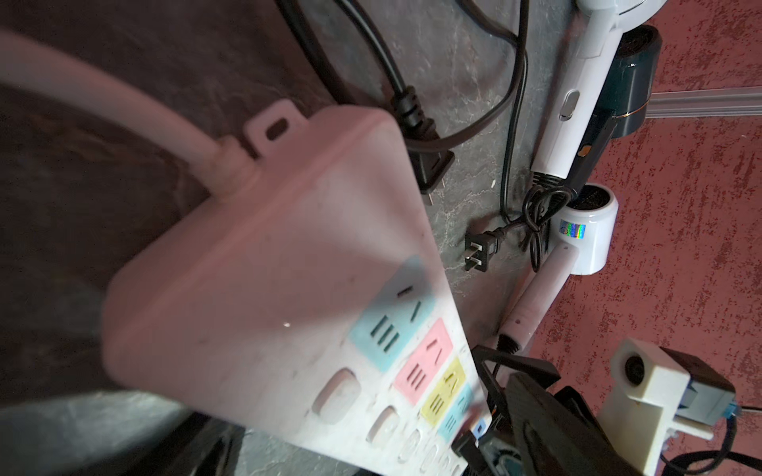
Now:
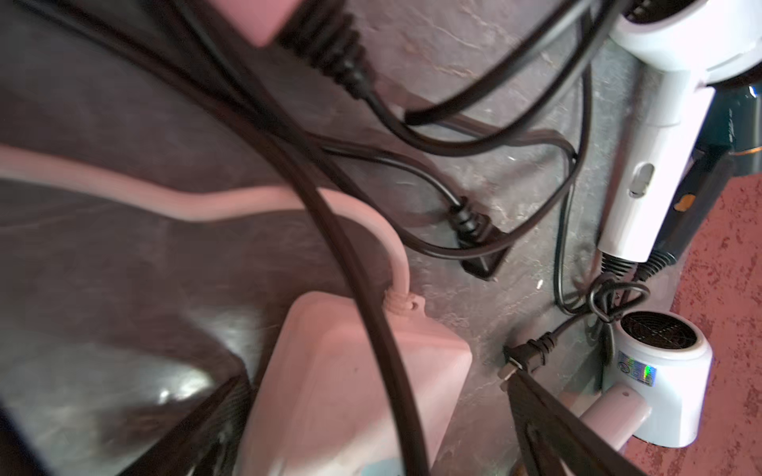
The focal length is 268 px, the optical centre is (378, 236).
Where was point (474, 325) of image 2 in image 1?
[446, 200]
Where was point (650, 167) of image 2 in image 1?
[577, 93]
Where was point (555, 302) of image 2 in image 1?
[500, 211]
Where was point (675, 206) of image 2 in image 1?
[578, 153]
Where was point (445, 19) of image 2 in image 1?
out of view
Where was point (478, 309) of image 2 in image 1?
[451, 184]
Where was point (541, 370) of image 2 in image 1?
[485, 273]
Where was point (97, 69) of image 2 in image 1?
out of view
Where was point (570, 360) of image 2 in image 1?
[503, 272]
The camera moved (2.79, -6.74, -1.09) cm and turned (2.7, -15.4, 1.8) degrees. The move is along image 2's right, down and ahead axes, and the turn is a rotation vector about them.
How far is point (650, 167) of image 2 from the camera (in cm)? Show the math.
In image 1: (577, 93)
Lens distortion: small, but non-square pixels can throw off triangulation
Depth ≈ 20.4 cm
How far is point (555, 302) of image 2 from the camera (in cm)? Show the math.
In image 1: (500, 211)
Lens distortion: small
Corrected for the turn = (500, 211) rotated by (-2.7, 15.4, -1.8) degrees = (600, 215)
Disparity in y = 215 - 302 = -87 px
Pixels from centre = 215 - 236 = -21 px
Depth = (focal length × move down - pixels from centre × move ahead) / disparity = (268 × (-6.74) - (-21) × (-1.09)) / (-87) = (-1806.32 - 22.89) / (-87) = -1829.21 / (-87) = 21.0 cm
